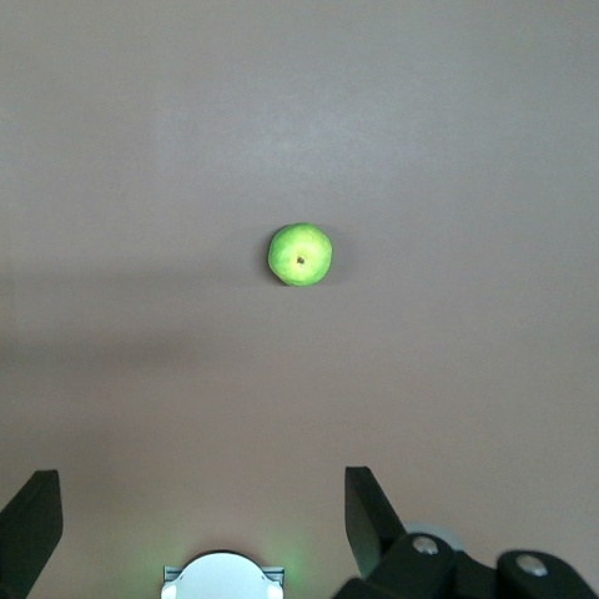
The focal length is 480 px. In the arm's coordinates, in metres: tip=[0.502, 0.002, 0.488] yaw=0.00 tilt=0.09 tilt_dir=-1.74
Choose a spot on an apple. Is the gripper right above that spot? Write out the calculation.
Apple: at (300, 252)
Going straight down, the gripper lands at: (228, 271)
Offset right in the image ≈ 0.087 m
Offset up in the image ≈ 0.032 m
Image right, in the arm's axes = (cos(yaw), sin(yaw)) = (cos(0.00), sin(0.00)) = (1.000, 0.000)
Image up, in the arm's axes = (-sin(yaw), cos(yaw)) = (0.000, 1.000)
Move = offset right × image right + offset up × image up = 0.087 × (1.000, 0.000) + 0.032 × (0.000, 1.000) = (0.087, 0.032) m
New position = tip + move = (0.502, 0.002) + (0.087, 0.032) = (0.589, 0.034) m
Distance to move = √(0.087² + 0.032²) = 0.093 m
Lined up (within 0.02 m)? 0.093 ≥ 0.02, so no
